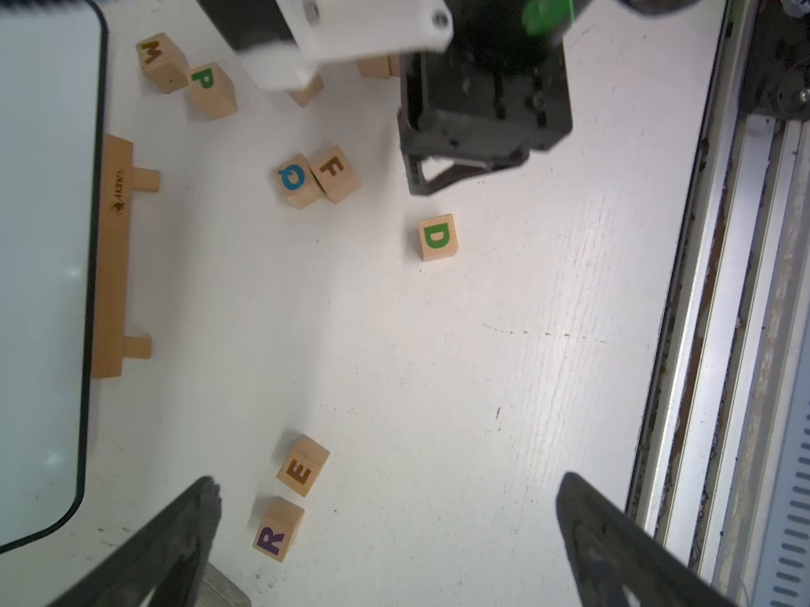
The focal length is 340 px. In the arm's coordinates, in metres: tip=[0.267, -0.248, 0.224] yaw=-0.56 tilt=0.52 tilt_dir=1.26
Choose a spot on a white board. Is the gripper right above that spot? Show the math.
White board: at (6, 70)
Going straight down, the gripper lands at: (424, 367)
Error right in the picture ≈ -0.281 m
Error up in the picture ≈ 0.205 m
Picture right, in the arm's axes = (cos(yaw), sin(yaw)) = (cos(-0.56), sin(-0.56)) = (0.847, -0.531)
Picture up, in the arm's axes = (-sin(yaw), cos(yaw)) = (0.531, 0.847)
Move = error right × picture right + error up × picture up = -0.281 × (0.847, -0.531) + 0.205 × (0.531, 0.847) = (-0.129, 0.323) m
Target = tip + move = (0.267, -0.248) + (-0.129, 0.323) = (0.138, 0.075) m
Distance to move = √((-0.129)² + 0.323²) = 0.348 m
Lined up (within 0.02 m)? 0.348 ≥ 0.02, so no
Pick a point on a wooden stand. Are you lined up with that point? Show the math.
Wooden stand: at (124, 178)
Going straight down, the gripper lands at: (424, 367)
Error right in the picture ≈ -0.254 m
Error up in the picture ≈ 0.156 m
Picture right, in the arm's axes = (cos(yaw), sin(yaw)) = (cos(-0.56), sin(-0.56)) = (0.847, -0.531)
Picture up, in the arm's axes = (-sin(yaw), cos(yaw)) = (0.531, 0.847)
Move = error right × picture right + error up × picture up = -0.254 × (0.847, -0.531) + 0.156 × (0.531, 0.847) = (-0.132, 0.267) m
Target = tip + move = (0.267, -0.248) + (-0.132, 0.267) = (0.135, 0.019) m
Distance to move = √((-0.132)² + 0.267²) = 0.298 m
Lined up (within 0.02 m)? 0.298 ≥ 0.02, so no
